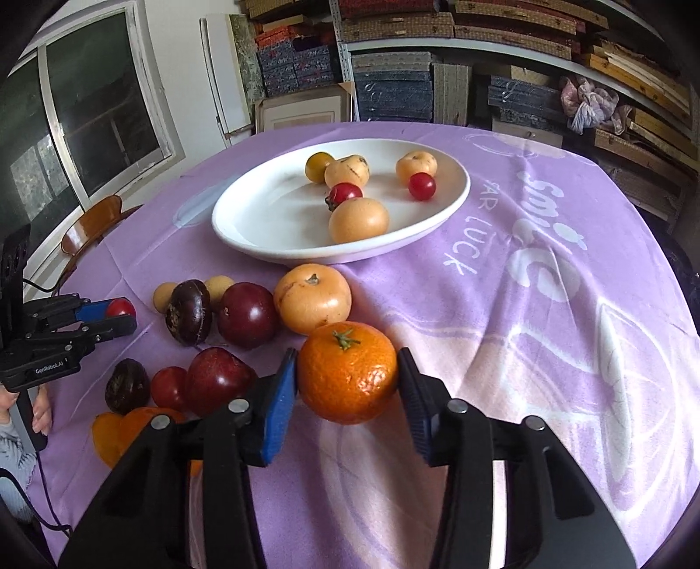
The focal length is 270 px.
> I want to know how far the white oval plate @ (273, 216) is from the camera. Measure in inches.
Estimated at 10.5 in.
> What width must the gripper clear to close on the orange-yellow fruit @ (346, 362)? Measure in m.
About 0.040 m across.
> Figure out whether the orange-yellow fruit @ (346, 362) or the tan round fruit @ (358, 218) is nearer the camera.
Should be the orange-yellow fruit.
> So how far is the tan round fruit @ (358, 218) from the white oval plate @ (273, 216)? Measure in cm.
Roughly 11.7 cm in a straight line.
